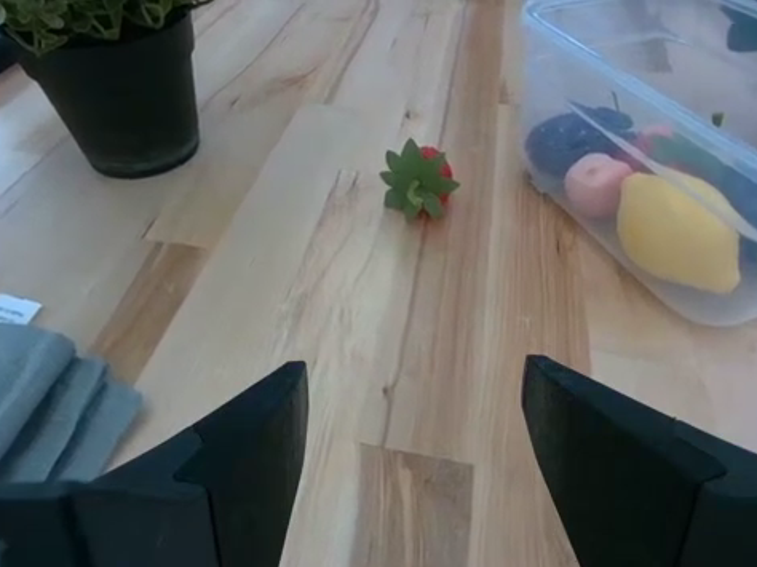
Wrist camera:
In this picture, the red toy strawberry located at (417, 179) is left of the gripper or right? right
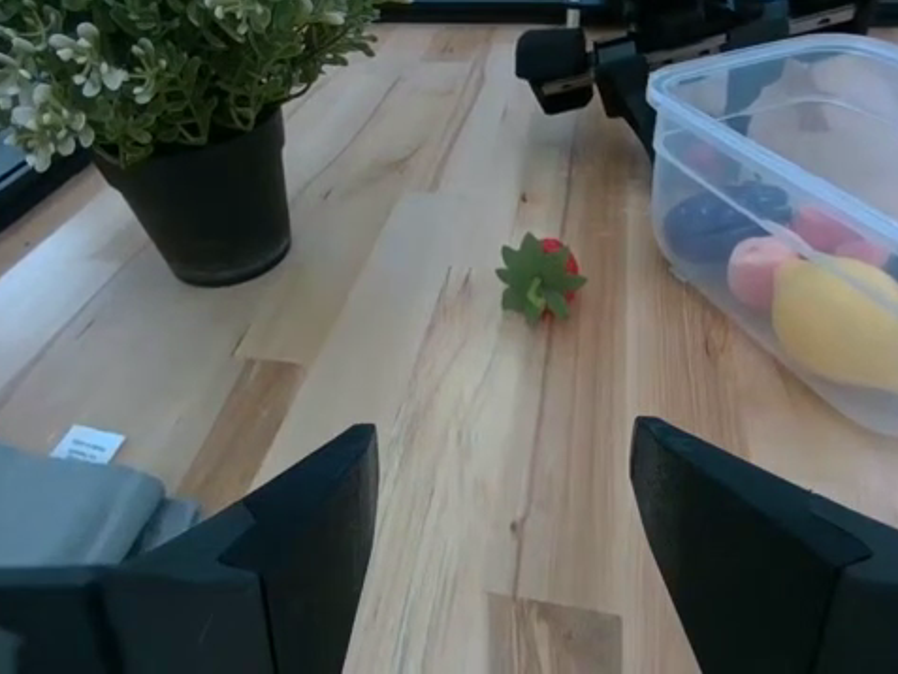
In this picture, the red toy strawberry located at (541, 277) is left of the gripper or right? right
